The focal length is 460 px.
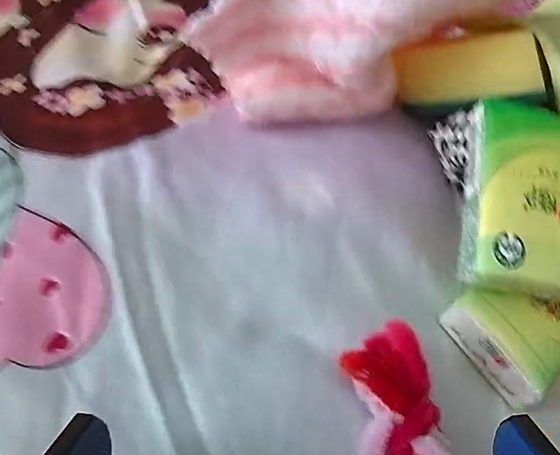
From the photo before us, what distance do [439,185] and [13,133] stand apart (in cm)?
18.5

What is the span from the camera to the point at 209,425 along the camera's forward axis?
0.126m

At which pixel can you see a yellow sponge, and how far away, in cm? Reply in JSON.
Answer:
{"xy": [465, 67], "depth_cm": 16.6}

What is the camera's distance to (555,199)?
0.130 meters

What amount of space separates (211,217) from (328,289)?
0.048m

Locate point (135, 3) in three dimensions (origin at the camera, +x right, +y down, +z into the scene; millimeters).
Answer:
(-81, -128, 230)

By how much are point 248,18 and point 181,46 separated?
6.1cm

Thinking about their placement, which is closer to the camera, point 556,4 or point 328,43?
point 328,43

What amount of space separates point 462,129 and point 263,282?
0.100m

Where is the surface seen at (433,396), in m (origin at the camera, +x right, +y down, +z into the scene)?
(0.052, 0.056, 0.142)

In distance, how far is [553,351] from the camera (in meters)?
0.136

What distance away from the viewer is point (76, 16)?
0.217 meters

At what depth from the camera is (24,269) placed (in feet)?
0.463

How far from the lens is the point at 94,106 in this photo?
0.603 ft

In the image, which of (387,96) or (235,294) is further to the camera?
(387,96)

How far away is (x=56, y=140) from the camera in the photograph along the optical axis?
6.74 inches

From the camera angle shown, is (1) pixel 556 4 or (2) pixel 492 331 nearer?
(2) pixel 492 331

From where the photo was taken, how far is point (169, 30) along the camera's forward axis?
0.221m
